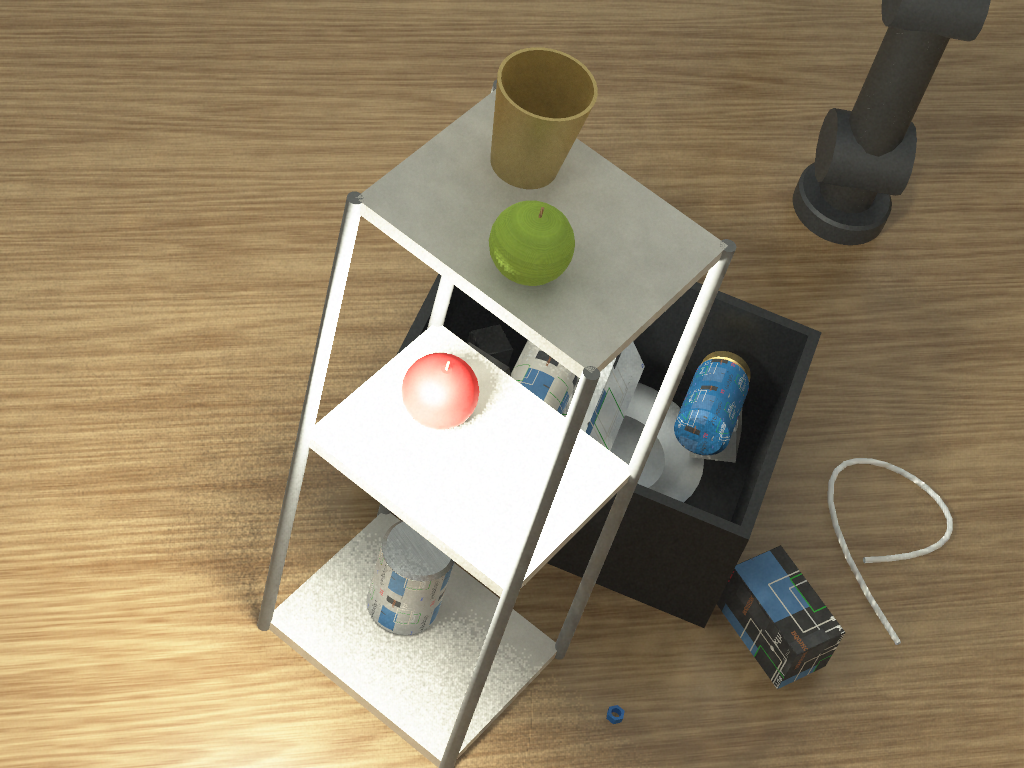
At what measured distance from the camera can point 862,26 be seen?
3.022m

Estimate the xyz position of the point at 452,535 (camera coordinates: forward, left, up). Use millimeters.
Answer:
(1986, 52, -133)

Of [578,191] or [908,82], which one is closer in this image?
[578,191]

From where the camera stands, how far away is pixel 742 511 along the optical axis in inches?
91.68

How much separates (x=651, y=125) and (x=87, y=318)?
2.540ft

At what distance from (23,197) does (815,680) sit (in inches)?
40.62

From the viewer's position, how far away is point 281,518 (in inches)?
83.44

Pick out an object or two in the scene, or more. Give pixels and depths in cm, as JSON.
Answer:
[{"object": "box", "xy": [780, 617], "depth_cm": 232.1}]

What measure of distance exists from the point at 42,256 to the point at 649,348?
68.3cm

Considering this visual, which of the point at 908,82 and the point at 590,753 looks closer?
the point at 590,753

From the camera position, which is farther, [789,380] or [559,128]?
[789,380]

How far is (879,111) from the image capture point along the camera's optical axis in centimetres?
262.4

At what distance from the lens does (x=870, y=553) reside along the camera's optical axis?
97.81 inches

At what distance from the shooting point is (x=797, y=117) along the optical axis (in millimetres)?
2888

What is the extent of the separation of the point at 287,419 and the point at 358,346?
13.4 centimetres

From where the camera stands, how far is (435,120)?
9.044 ft

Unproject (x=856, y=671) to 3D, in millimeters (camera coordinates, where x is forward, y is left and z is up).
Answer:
(2385, -364, -304)

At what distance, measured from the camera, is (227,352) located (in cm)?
247.7
